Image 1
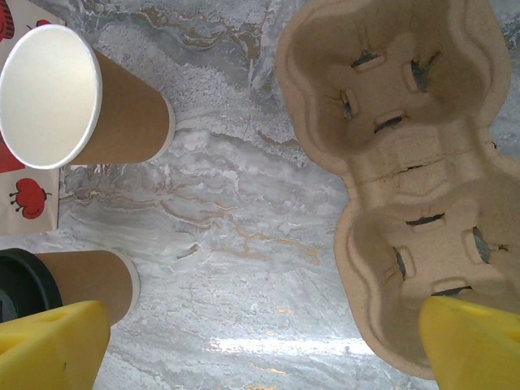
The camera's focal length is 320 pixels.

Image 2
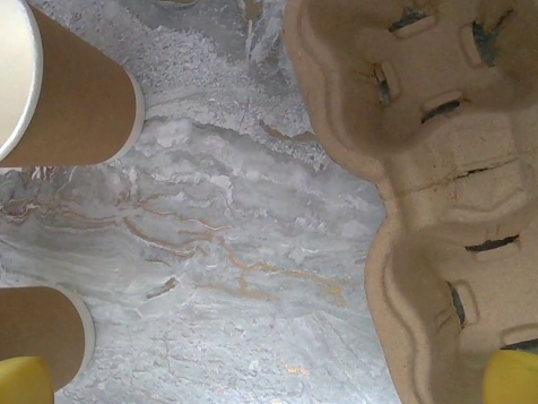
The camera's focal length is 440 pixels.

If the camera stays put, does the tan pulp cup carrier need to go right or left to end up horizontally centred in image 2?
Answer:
left
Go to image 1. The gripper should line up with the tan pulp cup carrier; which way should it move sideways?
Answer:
right
